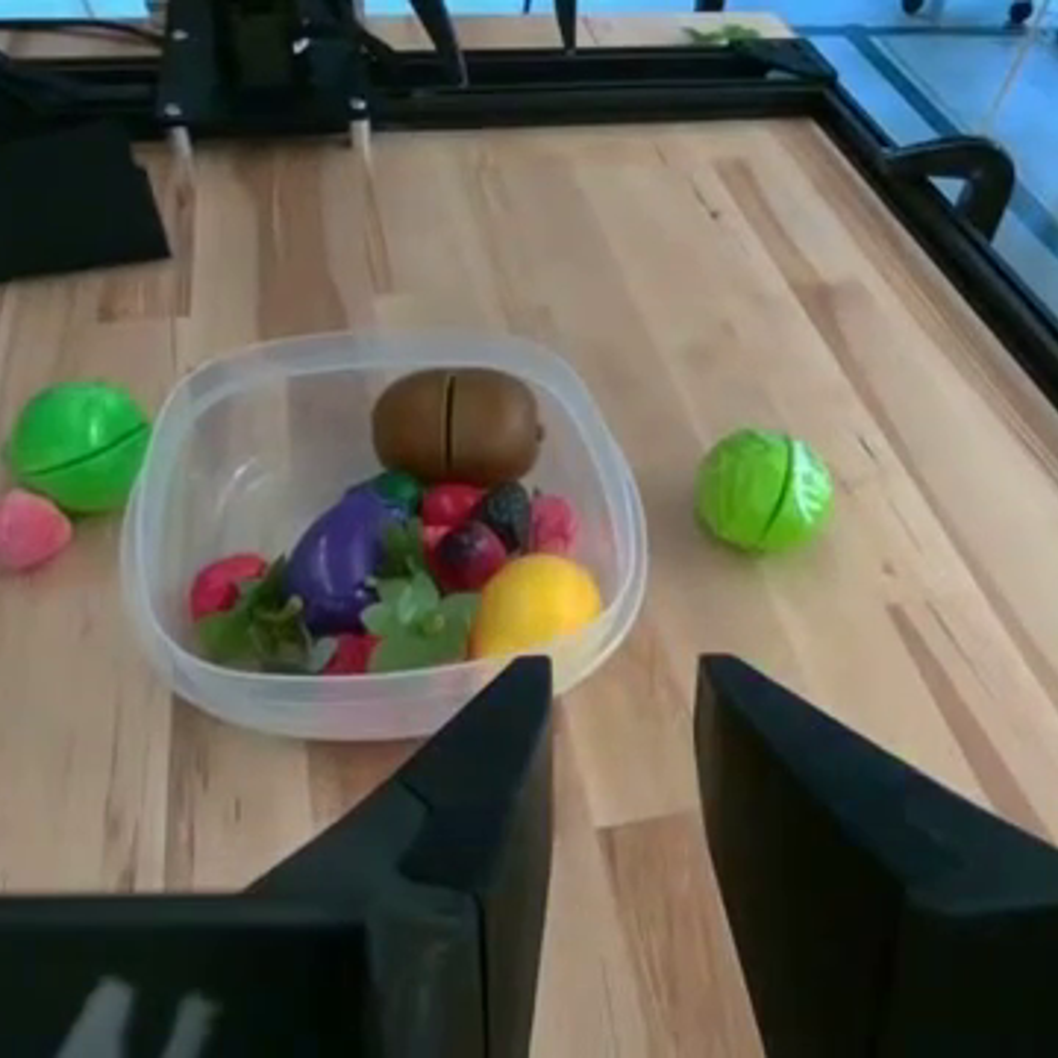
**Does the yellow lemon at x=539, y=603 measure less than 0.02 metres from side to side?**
no

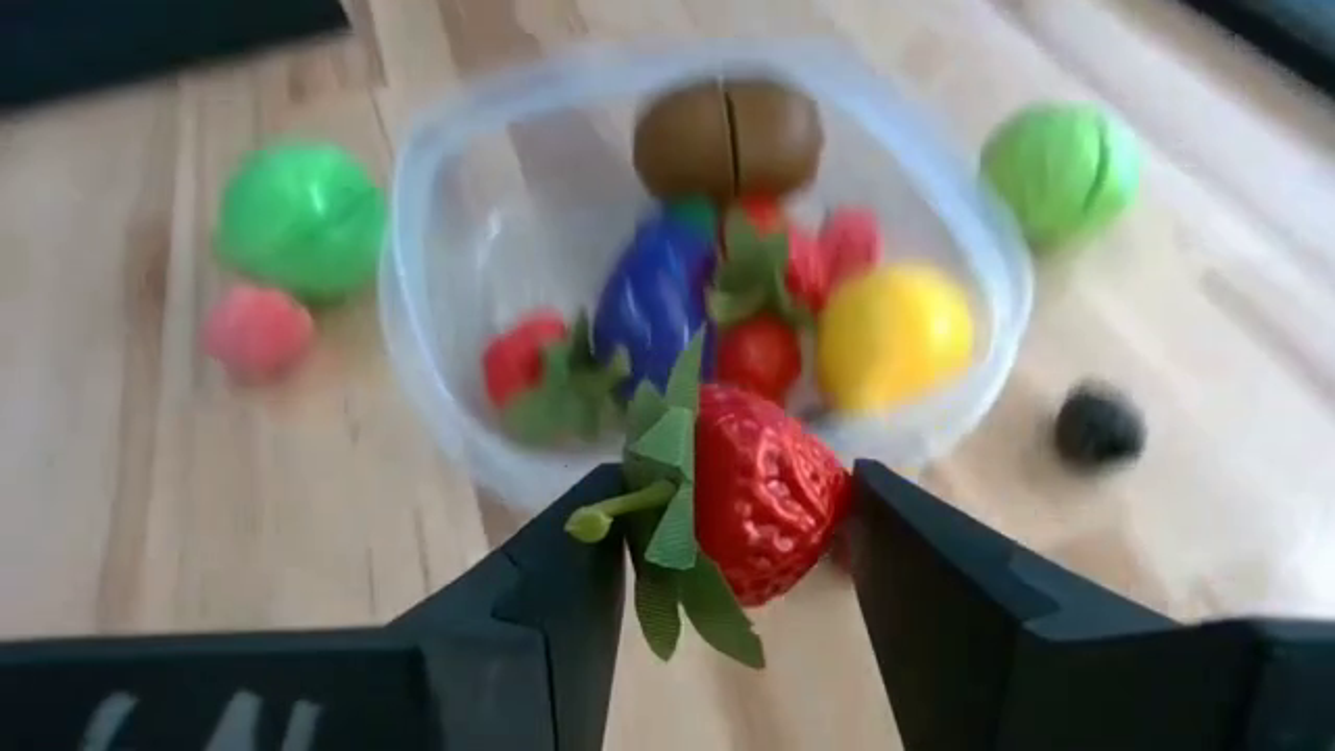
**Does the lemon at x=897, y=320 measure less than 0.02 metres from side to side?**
no

